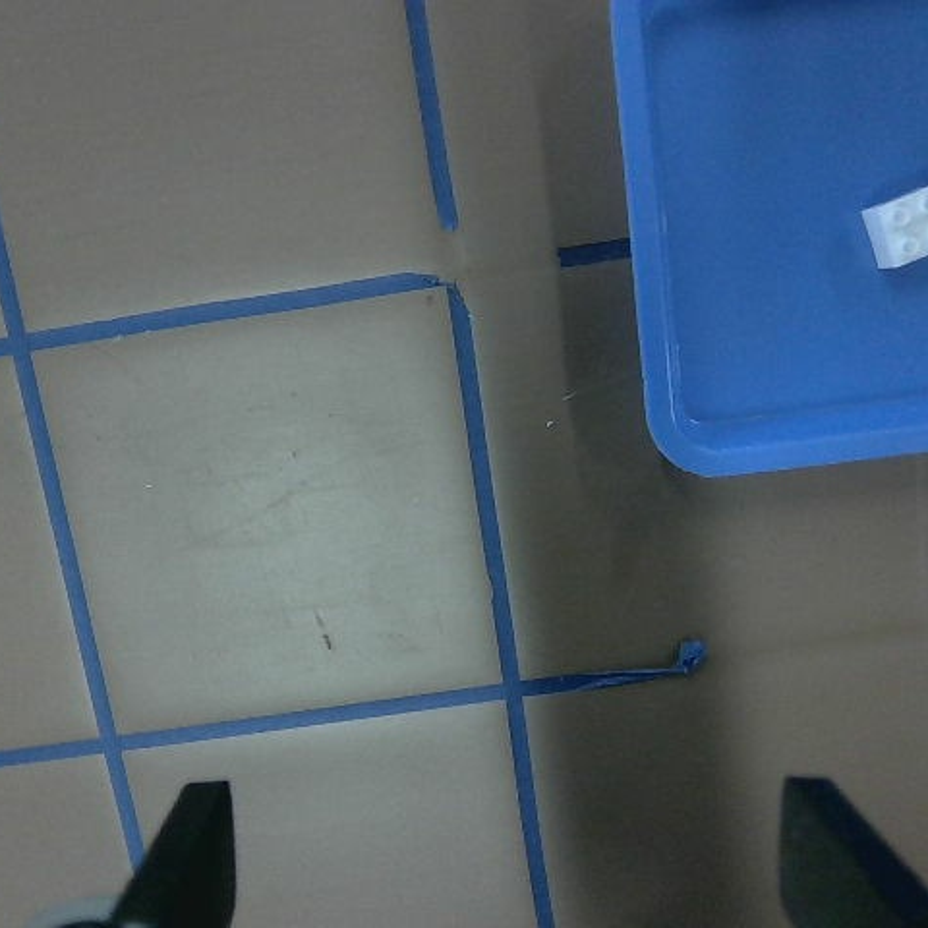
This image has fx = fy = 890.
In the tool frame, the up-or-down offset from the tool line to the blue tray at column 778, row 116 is 205 mm up.
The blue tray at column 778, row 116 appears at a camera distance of 460 mm.
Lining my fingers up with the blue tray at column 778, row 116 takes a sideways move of 160 mm to the right.
